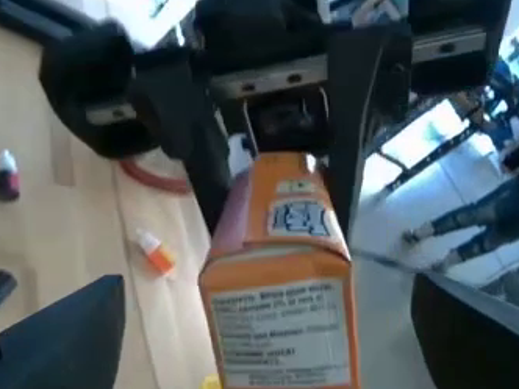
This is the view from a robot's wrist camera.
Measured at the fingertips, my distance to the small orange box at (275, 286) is 2.9cm.
